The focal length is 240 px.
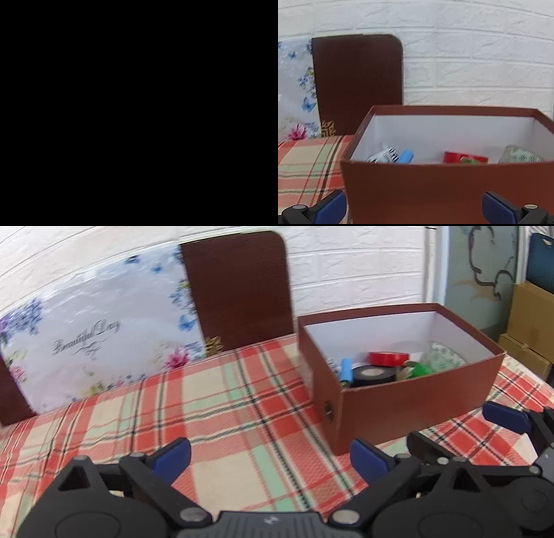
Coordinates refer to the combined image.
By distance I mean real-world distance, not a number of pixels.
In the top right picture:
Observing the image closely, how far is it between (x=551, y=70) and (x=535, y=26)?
0.14 meters

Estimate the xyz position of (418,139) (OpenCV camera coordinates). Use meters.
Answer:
(0.004, 0.044, 0.370)

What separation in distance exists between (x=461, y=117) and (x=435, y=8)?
29.9 centimetres

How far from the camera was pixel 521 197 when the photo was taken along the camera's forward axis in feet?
0.69

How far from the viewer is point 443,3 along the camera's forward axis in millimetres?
526

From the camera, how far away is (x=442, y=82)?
0.57 m

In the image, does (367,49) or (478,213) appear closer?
(478,213)

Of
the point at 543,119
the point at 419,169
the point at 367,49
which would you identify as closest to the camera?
the point at 419,169

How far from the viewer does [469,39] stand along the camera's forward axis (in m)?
0.56

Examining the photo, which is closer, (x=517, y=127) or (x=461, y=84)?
(x=517, y=127)

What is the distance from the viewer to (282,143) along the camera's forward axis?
1.587 feet

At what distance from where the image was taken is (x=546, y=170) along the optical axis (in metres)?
0.20

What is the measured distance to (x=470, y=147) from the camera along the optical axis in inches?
14.87

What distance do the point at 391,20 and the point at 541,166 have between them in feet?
1.45

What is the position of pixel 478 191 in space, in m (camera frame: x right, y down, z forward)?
(0.058, 0.073, 0.208)

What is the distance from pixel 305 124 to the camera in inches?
20.16

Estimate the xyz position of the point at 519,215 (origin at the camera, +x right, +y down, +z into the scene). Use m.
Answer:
(0.042, 0.041, 0.083)

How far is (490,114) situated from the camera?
373 mm

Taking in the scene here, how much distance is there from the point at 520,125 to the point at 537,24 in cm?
37.6

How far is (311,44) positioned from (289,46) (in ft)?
0.18

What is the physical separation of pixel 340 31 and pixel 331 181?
329mm

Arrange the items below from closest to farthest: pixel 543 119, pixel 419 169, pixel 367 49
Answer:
pixel 419 169 → pixel 543 119 → pixel 367 49

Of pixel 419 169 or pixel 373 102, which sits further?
pixel 373 102
